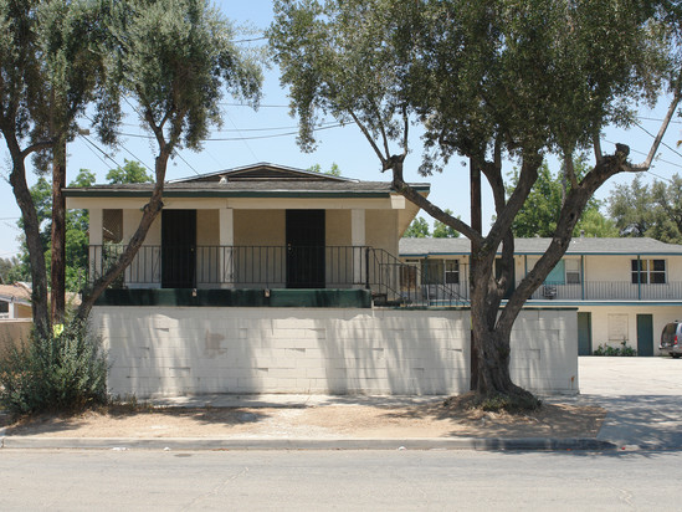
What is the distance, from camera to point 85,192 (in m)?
14.7

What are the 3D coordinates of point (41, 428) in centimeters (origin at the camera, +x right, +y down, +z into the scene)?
(-488, 281, 1107)

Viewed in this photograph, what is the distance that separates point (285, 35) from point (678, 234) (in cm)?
4240

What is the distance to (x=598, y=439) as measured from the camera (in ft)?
32.7

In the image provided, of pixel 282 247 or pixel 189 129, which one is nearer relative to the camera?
pixel 189 129

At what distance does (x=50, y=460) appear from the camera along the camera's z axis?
30.6ft

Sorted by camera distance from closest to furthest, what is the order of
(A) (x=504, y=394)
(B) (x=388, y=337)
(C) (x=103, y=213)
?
(A) (x=504, y=394) → (B) (x=388, y=337) → (C) (x=103, y=213)

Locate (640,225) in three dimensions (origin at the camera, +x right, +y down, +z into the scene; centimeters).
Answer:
(2277, -232, 5069)

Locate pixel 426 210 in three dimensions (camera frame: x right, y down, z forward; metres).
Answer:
(1.52, -0.80, 11.86)

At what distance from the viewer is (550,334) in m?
14.1

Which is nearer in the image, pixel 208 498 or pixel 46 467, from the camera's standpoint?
pixel 208 498

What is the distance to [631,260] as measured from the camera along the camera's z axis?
33813 millimetres

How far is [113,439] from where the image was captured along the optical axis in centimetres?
1030

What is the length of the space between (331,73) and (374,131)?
1287 millimetres

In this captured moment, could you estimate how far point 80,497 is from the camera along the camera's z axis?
7109 mm

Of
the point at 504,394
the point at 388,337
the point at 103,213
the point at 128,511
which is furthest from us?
the point at 103,213

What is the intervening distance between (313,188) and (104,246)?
4786 millimetres

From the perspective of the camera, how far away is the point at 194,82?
39.0 ft

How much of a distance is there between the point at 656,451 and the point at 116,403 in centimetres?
914

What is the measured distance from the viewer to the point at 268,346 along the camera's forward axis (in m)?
14.3

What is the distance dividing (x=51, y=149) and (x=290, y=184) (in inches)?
205

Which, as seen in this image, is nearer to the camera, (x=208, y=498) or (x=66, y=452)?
(x=208, y=498)

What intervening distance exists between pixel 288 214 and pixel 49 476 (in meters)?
9.49
